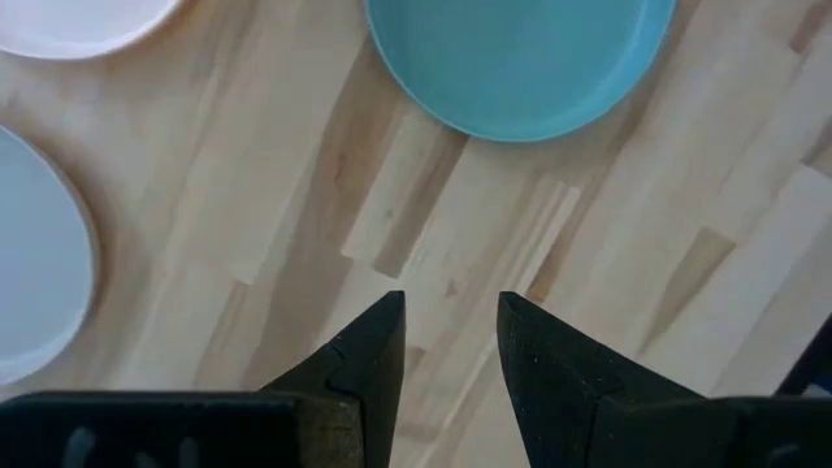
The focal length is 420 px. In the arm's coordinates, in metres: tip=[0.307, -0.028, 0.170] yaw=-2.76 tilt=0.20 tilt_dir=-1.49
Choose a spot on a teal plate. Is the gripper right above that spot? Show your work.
Teal plate: pixel (520, 65)
Spot straight below the gripper: (419, 222)
Error right in the image ~ 0.066 m
Error up in the image ~ 0.102 m
Image right, in the arm's axes = (cos(yaw), sin(yaw)) = (cos(-2.76), sin(-2.76)) = (-0.928, -0.372)
Image up, in the arm's axes = (-sin(yaw), cos(yaw)) = (0.372, -0.928)
Move = error right * image right + error up * image up = 0.066 * (-0.928, -0.372) + 0.102 * (0.372, -0.928) = (-0.023, -0.119) m
Target = tip + move = (0.307, -0.028) + (-0.023, -0.119) = (0.284, -0.147) m
Length of the move = sqrt((-0.023)**2 + (-0.119)**2) = 0.121 m
Lined up (within 0.02 m)? 0.121 >= 0.02, so no
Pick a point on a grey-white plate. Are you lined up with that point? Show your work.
Grey-white plate: pixel (33, 274)
Spot straight below the gripper: (419, 222)
Error right in the image ~ -0.259 m
Error up in the image ~ -0.031 m
Image right, in the arm's axes = (cos(yaw), sin(yaw)) = (cos(-2.76), sin(-2.76)) = (-0.928, -0.372)
Image up, in the arm's axes = (-sin(yaw), cos(yaw)) = (0.372, -0.928)
Move = error right * image right + error up * image up = -0.259 * (-0.928, -0.372) + (-0.031) * (0.372, -0.928) = (0.229, 0.125) m
Target = tip + move = (0.307, -0.028) + (0.229, 0.125) = (0.536, 0.097) m
Length of the move = sqrt(0.229**2 + 0.125**2) = 0.261 m
Lined up (within 0.02 m)? 0.261 >= 0.02, so no
